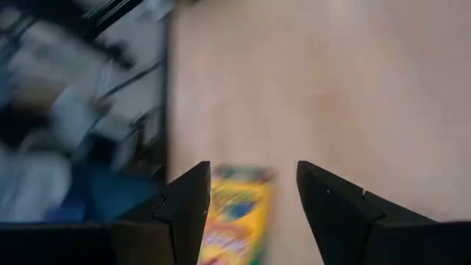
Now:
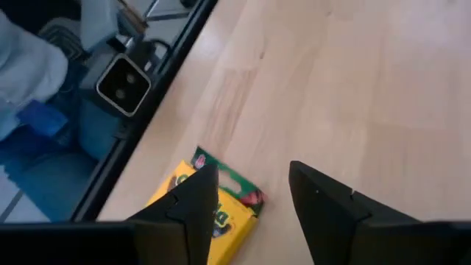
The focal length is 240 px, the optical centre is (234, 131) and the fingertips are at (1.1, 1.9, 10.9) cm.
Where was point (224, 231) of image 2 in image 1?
[252, 206]
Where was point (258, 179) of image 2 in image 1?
[265, 164]
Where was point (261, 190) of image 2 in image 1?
[269, 168]
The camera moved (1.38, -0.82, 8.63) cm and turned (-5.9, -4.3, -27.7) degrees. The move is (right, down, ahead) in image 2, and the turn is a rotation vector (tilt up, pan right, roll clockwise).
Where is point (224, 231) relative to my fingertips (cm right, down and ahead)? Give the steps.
Same point in image 1: (252, 206)
Lens distortion: small
With the camera's turn undone = (252, 206) rotated by (5.9, 4.3, 27.7) degrees = (238, 185)
Shift in y = 185 - 231 = -46 px
Pixels from centre = 185 - 131 = 54 px
Depth = (focal length × move down - pixels from centre × move ahead) / shift = (240 × (-0.82) - 54 × 8.63) / (-46) = (-196.8 - 466.02) / (-46) = -662.82 / (-46) = 14.4 cm
Right of the camera = (x - centre x) × depth / focal length = (224 - 234) × 14.4 / 240 = -0.6 cm
Down from the camera = (y - centre y) × depth / focal length = (231 - 131) × 14.4 / 240 = 6.0 cm
From the fingertips = (right, down, depth) - fingertips = (-0.6, 6.0, 14.4) - (1.1, 1.9, 10.9) = (-1.7, 4.1, 3.5) cm
Would the fingertips close on that exact spot? no
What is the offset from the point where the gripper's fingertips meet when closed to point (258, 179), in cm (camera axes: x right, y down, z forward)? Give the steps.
Same point in image 1: (265, 164)
Lens distortion: small
With the camera's turn undone = (265, 164) rotated by (5.9, 4.3, 27.7) degrees = (269, 155)
Shift in y = 155 - 179 = -24 px
Pixels from centre = 155 - 131 = 24 px
Depth = (focal length × move down - pixels from centre × move ahead) / shift = (240 × (-0.82) - 24 × 8.63) / (-24) = (-196.8 - 207.12) / (-24) = -403.92 / (-24) = 16.8 cm
Right of the camera = (x - centre x) × depth / focal length = (258 - 234) × 16.8 / 240 = 1.7 cm
Down from the camera = (y - centre y) × depth / focal length = (179 - 131) × 16.8 / 240 = 3.4 cm
From the fingertips = (right, down, depth) - fingertips = (1.7, 3.4, 16.8) - (1.1, 1.9, 10.9) = (0.6, 1.5, 5.9) cm
Would the fingertips close on that exact spot? no
